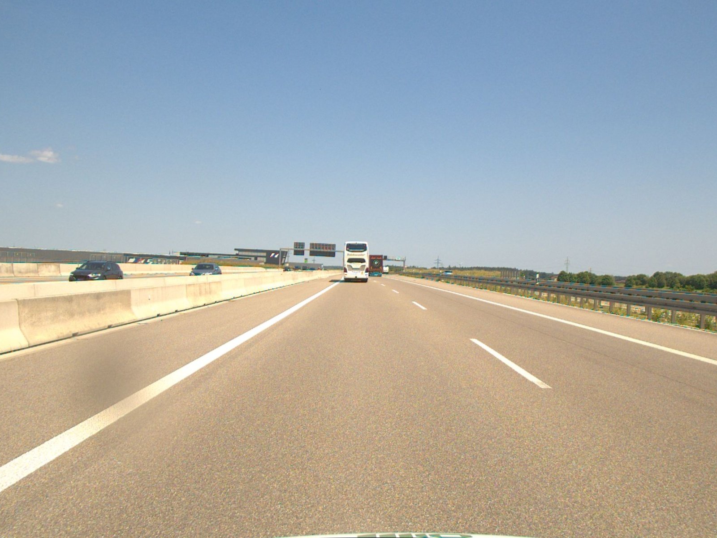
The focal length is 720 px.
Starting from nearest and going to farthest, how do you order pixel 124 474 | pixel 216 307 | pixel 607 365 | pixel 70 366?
1. pixel 124 474
2. pixel 70 366
3. pixel 607 365
4. pixel 216 307

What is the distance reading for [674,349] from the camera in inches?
567

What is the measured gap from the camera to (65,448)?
6060 millimetres

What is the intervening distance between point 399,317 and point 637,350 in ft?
31.1

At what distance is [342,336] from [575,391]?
752 centimetres

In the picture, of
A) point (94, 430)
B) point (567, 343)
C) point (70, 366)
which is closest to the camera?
point (94, 430)

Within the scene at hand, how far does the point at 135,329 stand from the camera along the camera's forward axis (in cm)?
1693

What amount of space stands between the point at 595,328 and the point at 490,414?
12695 mm

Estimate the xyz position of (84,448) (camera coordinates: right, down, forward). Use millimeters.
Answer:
(-2276, 1418, 6067)

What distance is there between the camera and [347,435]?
661 cm

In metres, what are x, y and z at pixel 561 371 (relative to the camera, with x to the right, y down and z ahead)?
(3.05, 1.47, 10.80)

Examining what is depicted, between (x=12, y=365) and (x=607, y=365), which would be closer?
(x=12, y=365)

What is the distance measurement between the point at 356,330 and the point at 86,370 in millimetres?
7950

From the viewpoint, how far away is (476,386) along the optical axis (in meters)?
9.34

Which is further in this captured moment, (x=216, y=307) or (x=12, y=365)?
(x=216, y=307)

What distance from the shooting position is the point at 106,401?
8.10 m

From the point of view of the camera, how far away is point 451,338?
15.6 m

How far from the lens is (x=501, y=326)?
19.5m

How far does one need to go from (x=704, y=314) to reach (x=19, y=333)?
19.4 metres

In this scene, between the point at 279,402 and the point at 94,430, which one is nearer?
the point at 94,430

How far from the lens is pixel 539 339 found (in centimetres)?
1576

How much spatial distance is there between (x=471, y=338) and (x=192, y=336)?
19.8ft

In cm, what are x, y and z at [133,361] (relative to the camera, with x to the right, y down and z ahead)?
(-349, 137, 1133)
